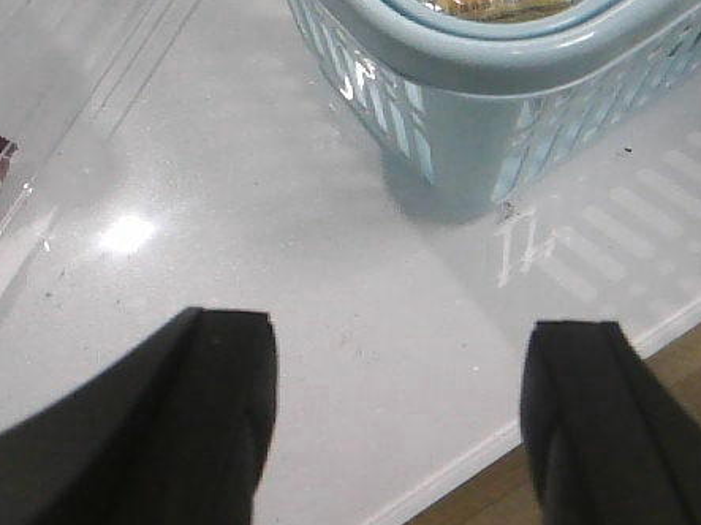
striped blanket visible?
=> no
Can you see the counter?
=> yes
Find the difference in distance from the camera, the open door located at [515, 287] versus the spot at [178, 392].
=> can't see any open door
